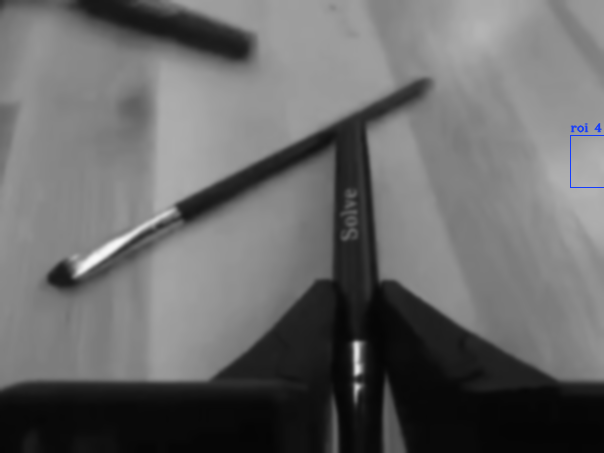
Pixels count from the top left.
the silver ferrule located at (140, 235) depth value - 11.7cm.
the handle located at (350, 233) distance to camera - 10.5cm.
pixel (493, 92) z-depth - 15.7cm.
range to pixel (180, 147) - 13.4cm.
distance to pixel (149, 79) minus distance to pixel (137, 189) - 2.2cm.
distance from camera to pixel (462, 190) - 13.3cm.
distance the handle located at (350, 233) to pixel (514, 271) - 5.5cm.
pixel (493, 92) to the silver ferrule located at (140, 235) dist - 13.9cm.
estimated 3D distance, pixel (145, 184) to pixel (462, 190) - 10.1cm.
